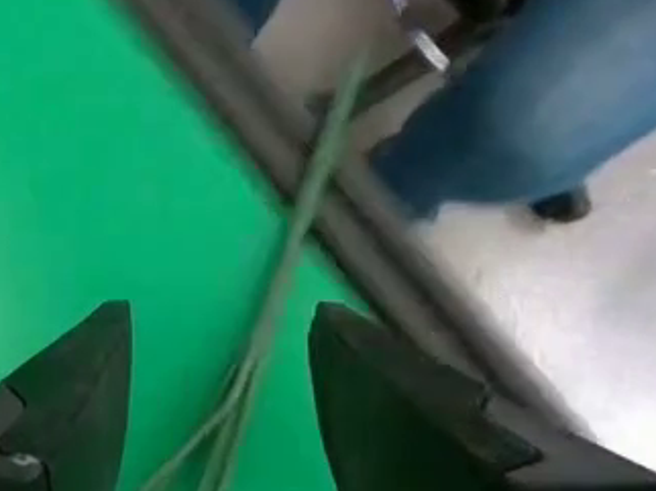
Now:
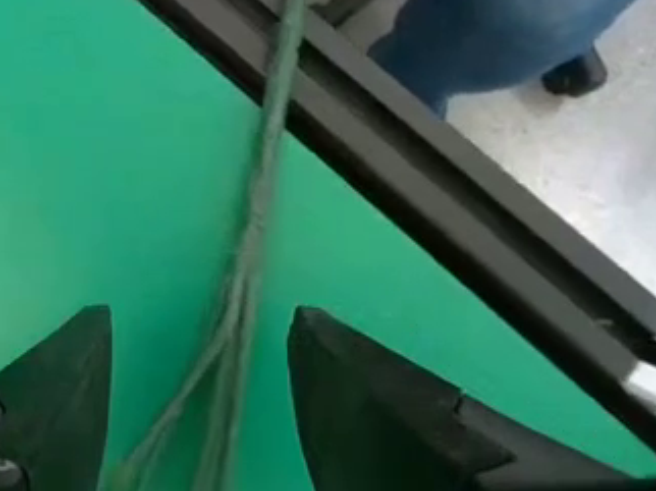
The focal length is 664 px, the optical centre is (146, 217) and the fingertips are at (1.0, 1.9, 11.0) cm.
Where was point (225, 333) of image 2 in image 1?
[227, 407]
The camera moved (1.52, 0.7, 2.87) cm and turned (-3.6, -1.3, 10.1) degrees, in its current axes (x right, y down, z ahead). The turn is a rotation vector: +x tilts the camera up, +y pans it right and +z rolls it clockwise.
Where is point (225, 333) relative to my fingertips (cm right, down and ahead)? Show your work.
Same point in image 1: (227, 407)
Lens distortion: small
With the camera's turn undone = (227, 407) rotated by (3.6, 1.3, -10.1) degrees = (269, 345)
Parallax in x = 269 − 225 = 44 px
Pixels from centre = 269 − 146 = 123 px
Depth = (focal length × move right − pixels from centre × move ahead) / parallax = (664 × 1.52 − 123 × 2.87) / 44 = (1009.28 − 353.01) / 44 = 656.27 / 44 = 14.9 cm
Right of the camera = (x − centre x) × depth / focal length = (225 − 146) × 14.9 / 664 = 1.8 cm
Down from the camera = (y − centre y) × depth / focal length = (333 − 217) × 14.9 / 664 = 2.6 cm
Offset = (right, down, depth) − fingertips = (1.8, 2.6, 14.9) − (1.0, 1.9, 11.0) = (0.8, 0.7, 3.9) cm
Is that point where the fingertips would close? no
